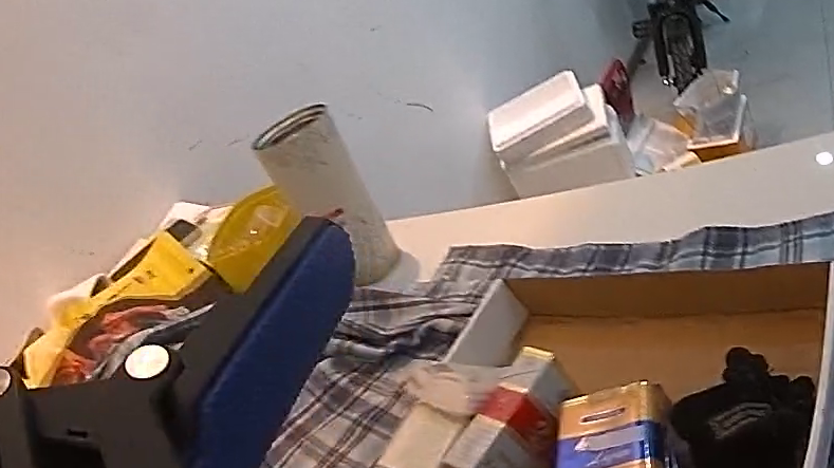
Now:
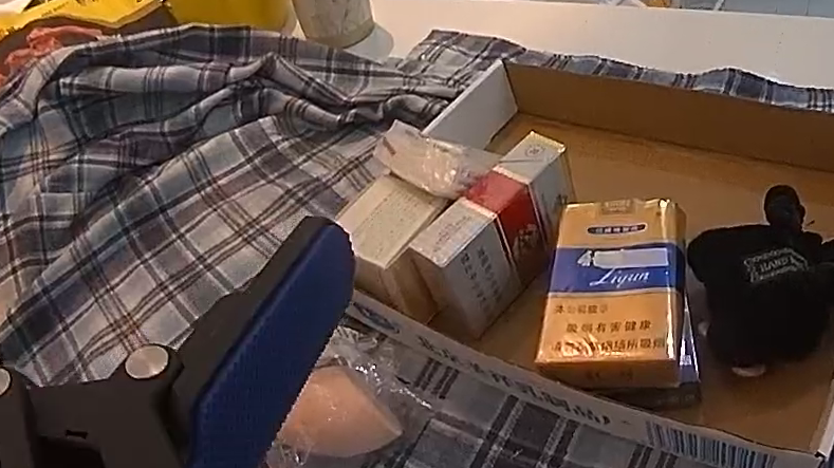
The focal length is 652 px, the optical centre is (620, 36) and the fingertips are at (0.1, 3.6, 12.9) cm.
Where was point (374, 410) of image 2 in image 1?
out of view
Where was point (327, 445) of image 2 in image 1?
out of view
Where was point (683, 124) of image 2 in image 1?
[662, 300]
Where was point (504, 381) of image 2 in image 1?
out of view
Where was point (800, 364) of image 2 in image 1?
out of view
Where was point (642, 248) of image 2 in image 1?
[624, 428]
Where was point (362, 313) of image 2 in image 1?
out of view
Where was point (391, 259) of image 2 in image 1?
out of view
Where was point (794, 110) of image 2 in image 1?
[750, 267]
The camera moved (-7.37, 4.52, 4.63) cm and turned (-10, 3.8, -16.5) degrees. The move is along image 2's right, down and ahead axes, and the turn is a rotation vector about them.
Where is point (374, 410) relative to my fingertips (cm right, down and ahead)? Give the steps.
Same point in image 1: out of view, so can't triangulate
Depth by eye ≈ 21.1 cm
Right of the camera ≈ -9.6 cm
Down from the camera ≈ 14.6 cm
Offset = (right, down, depth) - fingertips = (-9.6, 14.6, 21.1) - (0.1, 3.6, 12.9) = (-9.7, 11.0, 8.2) cm
Between the fingers? no
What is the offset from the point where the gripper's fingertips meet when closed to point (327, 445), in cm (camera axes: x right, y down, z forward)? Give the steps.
Same point in image 1: out of view, so can't triangulate
Depth by eye ≈ 19.7 cm
Right of the camera ≈ -11.4 cm
Down from the camera ≈ 15.9 cm
Offset = (right, down, depth) - fingertips = (-11.4, 15.9, 19.7) - (0.1, 3.6, 12.9) = (-11.5, 12.3, 6.8) cm
Between the fingers? no
